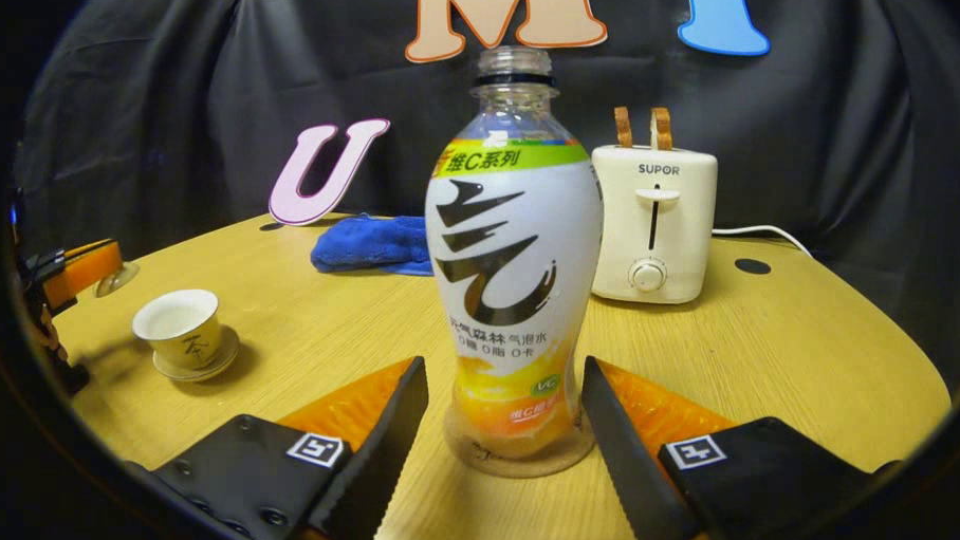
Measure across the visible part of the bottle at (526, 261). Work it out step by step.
Real span ≈ 5.3 cm
Opposite edges: (435, 261), (596, 261)
Span in the image = 596 - 435 = 161 px
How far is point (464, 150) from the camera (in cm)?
10.1
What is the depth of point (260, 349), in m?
0.22
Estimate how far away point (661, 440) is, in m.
0.08
